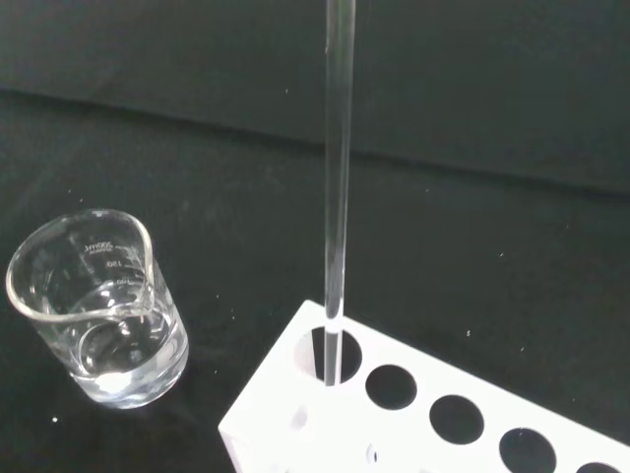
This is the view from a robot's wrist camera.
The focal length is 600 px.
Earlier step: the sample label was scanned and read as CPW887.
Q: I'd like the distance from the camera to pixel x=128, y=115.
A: 20.1 in.
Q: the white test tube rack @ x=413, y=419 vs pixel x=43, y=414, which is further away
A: Pixel x=43, y=414.
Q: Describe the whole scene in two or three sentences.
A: A glass beaker partly filled with clear liquid stands on a black surface at the left. At the lower right is a white rack with round holes, and a long, thin, clear rod or tube reaches down to it from the top of the photo. A few small pale specks are scattered over the dark background.
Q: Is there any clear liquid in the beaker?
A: Yes, the beaker has some clear liquid in it.
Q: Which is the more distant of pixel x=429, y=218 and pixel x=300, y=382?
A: Pixel x=429, y=218.
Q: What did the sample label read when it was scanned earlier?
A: The sample label read CPW887.
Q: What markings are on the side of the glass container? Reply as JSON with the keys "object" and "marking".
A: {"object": "glass beaker", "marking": "white printed graduation marks and text"}
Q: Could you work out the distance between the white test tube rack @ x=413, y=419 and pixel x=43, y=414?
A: 8.6 in.
